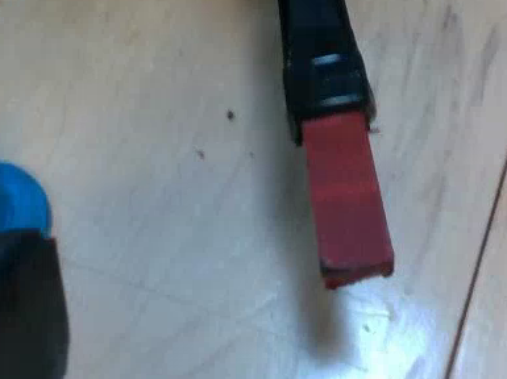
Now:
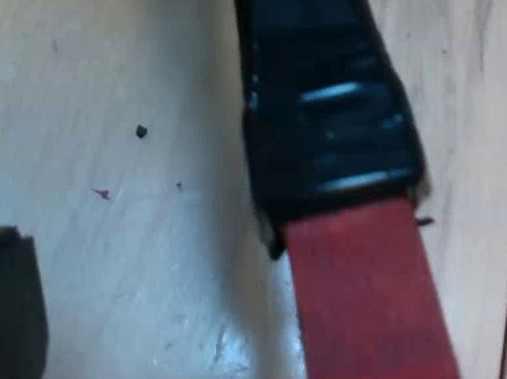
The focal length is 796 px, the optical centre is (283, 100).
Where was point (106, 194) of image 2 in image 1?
[202, 154]
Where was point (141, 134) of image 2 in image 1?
[230, 117]
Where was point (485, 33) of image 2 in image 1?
[488, 71]
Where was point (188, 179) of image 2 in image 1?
[257, 150]
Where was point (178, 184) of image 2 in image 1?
[250, 153]
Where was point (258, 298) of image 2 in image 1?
[297, 234]
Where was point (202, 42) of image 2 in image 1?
[280, 58]
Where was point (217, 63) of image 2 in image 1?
hidden
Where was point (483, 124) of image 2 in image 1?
[477, 136]
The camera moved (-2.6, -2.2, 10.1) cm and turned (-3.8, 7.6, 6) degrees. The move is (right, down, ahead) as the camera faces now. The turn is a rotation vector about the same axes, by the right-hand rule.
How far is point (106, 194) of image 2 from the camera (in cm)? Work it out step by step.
In image 1: (202, 154)
Lens distortion: small
Corrected for the turn = (202, 154) rotated by (3.8, -7.6, -6) degrees = (97, 116)
Parallax in y = 116 - 194 = -78 px
Pixels from centre = 116 - 100 = 16 px
Depth = (focal length × move down - pixels from centre × move ahead) / parallax = (796 × (-2.2) - 16 × 10.1) / (-78) = (-1751.2 - 161.6) / (-78) = -1912.8 / (-78) = 24.5 cm
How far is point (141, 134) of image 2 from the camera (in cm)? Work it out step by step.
In image 1: (230, 117)
Lens distortion: small
Corrected for the turn = (230, 117) rotated by (3.8, -7.6, -6) degrees = (122, 75)
Parallax in y = 75 - 134 = -59 px
Pixels from centre = 75 - 100 = -25 px
Depth = (focal length × move down - pixels from centre × move ahead) / parallax = (796 × (-2.2) - (-25) × 10.1) / (-59) = (-1751.2 - (-252.5)) / (-59) = -1498.7 / (-59) = 25.4 cm
